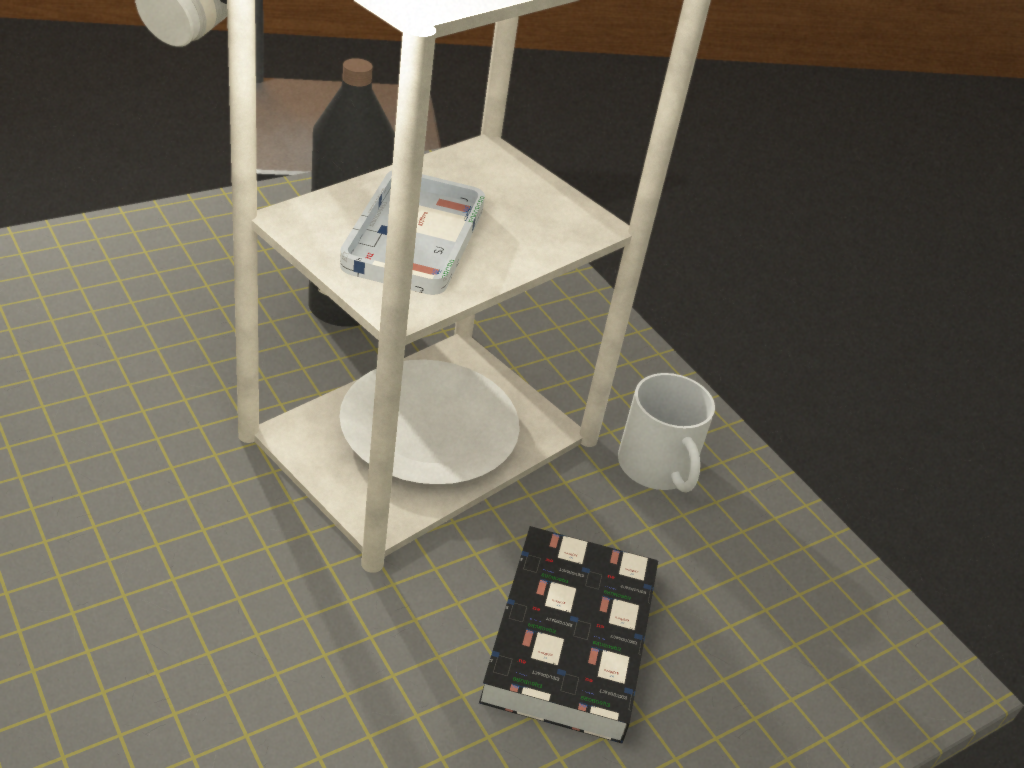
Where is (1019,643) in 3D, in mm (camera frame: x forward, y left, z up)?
(2382, -1035, -529)

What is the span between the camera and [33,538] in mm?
1084

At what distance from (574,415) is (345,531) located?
31.2cm

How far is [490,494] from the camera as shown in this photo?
120.0 centimetres

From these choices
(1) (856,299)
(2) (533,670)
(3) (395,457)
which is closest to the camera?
(2) (533,670)

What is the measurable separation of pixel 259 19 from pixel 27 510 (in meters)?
1.809

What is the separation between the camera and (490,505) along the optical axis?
1192 mm

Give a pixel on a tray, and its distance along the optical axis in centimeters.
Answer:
(435, 233), 105.2 centimeters

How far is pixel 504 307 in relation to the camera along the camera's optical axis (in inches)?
56.81

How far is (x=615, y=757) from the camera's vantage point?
99.5 cm

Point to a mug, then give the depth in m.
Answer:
(661, 443), 1.200 m

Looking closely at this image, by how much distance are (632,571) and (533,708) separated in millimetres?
175

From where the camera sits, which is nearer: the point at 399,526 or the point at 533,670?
the point at 533,670

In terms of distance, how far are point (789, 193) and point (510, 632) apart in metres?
2.834

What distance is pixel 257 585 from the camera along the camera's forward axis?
107.8cm

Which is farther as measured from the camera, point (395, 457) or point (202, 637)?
point (395, 457)

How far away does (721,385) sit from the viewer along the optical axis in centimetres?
287.1

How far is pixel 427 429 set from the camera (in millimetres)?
1244

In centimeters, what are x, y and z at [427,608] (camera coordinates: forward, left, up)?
(108.5, 7.8, -20.8)
